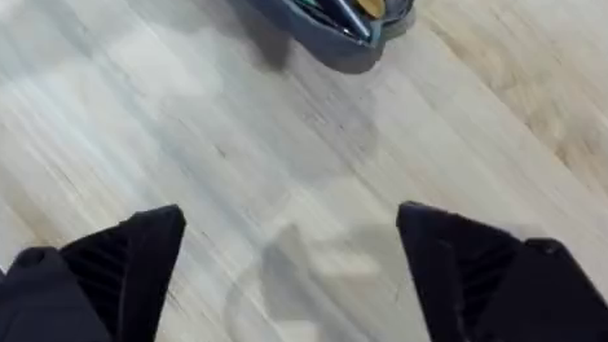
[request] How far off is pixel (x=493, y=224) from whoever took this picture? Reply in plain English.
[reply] Roughly 41.2 centimetres.
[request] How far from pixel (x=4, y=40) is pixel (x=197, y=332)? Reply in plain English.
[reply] Somewhere around 34.2 centimetres.
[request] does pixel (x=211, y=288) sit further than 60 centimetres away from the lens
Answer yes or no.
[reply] No.
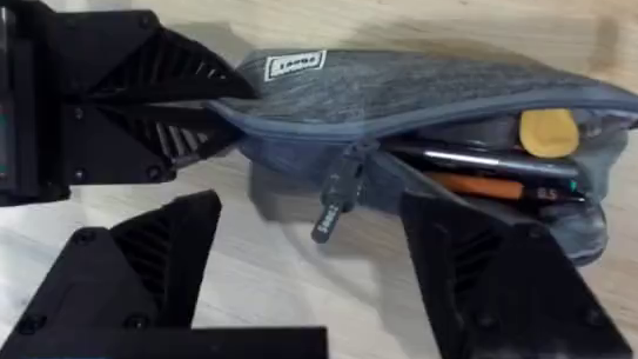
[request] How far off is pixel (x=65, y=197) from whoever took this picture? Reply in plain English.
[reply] Roughly 22.2 centimetres.
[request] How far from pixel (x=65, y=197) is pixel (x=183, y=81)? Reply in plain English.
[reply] Somewhere around 8.7 centimetres.
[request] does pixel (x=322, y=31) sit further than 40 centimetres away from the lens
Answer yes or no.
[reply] No.
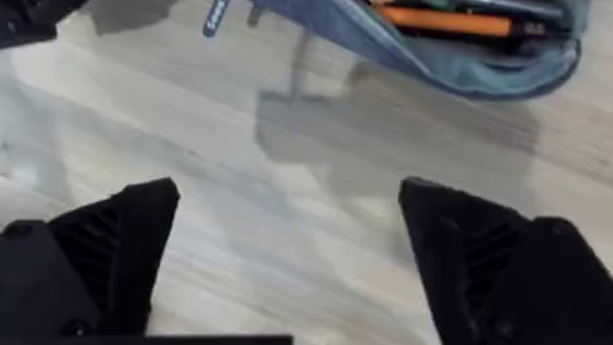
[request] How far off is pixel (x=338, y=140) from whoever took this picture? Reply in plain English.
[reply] Roughly 36.6 centimetres.
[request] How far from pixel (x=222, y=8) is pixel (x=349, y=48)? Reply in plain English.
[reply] Somewhere around 7.6 centimetres.
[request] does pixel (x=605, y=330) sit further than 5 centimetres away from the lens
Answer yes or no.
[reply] Yes.
